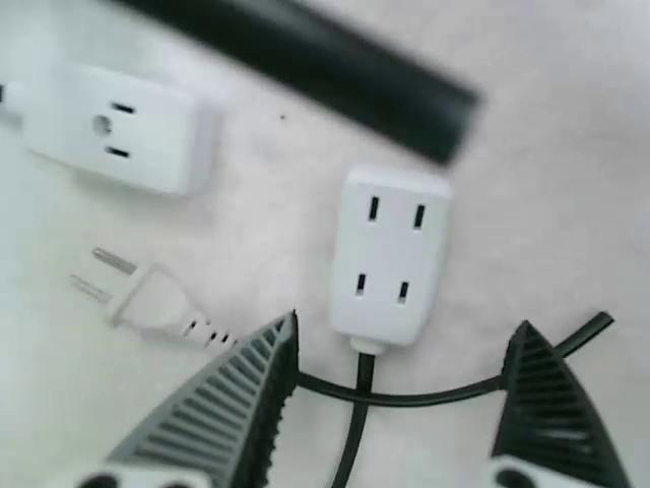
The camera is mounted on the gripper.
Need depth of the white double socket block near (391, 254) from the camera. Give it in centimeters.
Roughly 12.7 centimeters from the viewpoint.
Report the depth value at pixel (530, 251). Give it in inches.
Roughly 5.6 inches.
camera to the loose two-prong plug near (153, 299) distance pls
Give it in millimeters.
146 millimeters.
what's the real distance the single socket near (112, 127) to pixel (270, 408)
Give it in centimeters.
Approximately 8.8 centimeters.
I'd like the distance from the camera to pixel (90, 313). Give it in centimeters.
Depth: 16.6 centimeters.
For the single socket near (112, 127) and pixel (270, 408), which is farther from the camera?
The farther one is the single socket near (112, 127).
